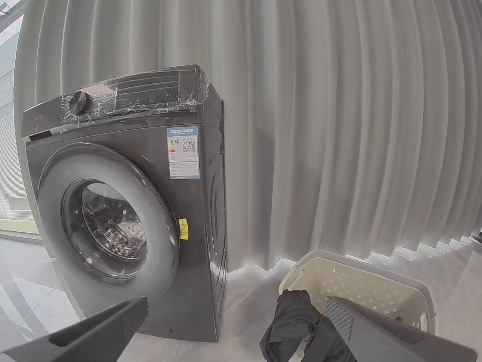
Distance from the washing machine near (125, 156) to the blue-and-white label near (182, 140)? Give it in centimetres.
14.2
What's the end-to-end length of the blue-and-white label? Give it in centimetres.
11.0
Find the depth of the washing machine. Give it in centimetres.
39.7
